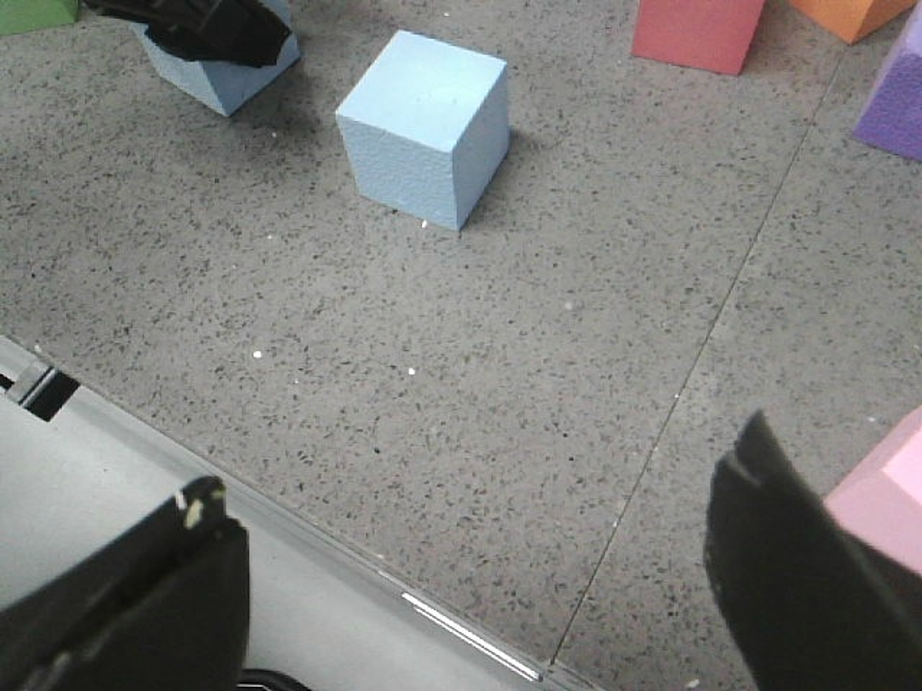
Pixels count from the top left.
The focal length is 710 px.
The pink cube at pixel (875, 503) is how far from the camera? A rough figure will do.
around 0.24 m
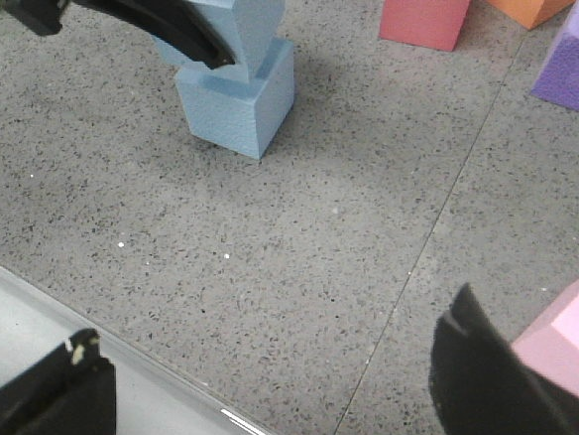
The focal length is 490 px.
The pink cube at pixel (430, 24) is how far from the camera? A rough figure will do.
around 0.37 m
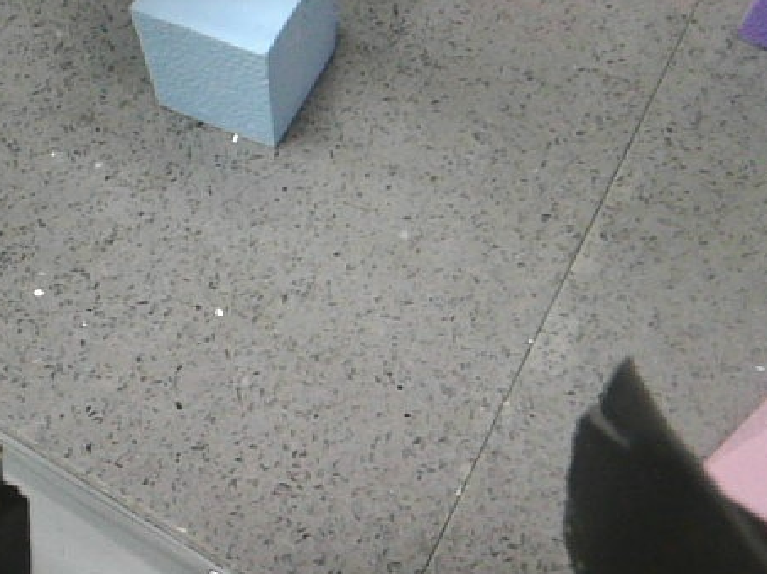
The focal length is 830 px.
The pink cube at pixel (764, 466) is how far from the camera? A rough figure will do.
around 0.24 m
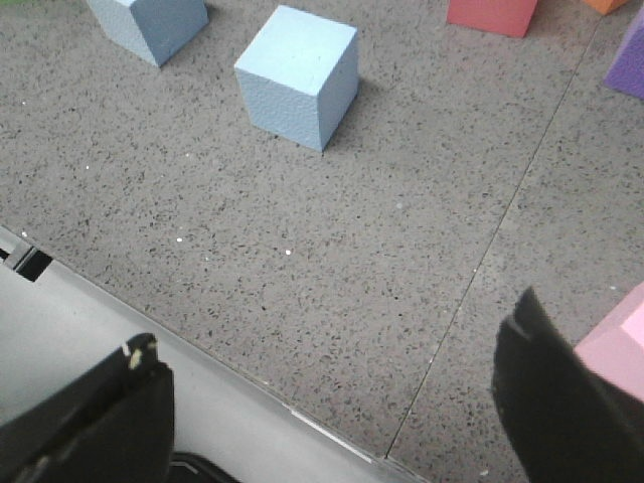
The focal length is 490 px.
The pink cube at pixel (506, 17) is how far from the camera? A rough figure will do.
around 0.37 m
